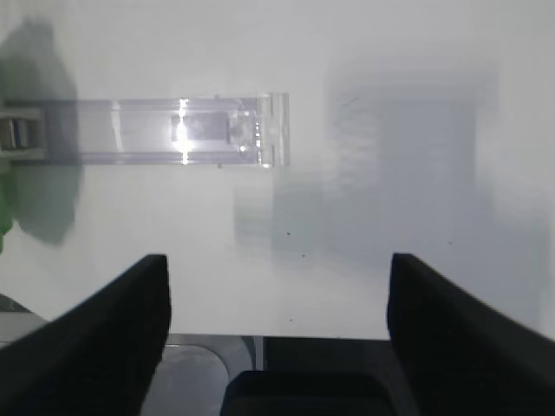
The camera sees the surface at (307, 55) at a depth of 22.0 cm.
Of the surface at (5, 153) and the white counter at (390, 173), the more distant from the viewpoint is the white counter at (390, 173).
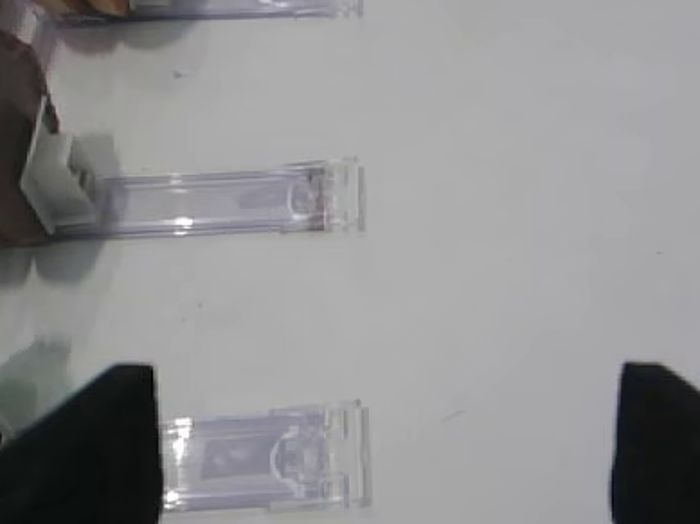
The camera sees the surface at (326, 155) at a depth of 42.2 cm.
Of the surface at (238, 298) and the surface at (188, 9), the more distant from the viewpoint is the surface at (188, 9).
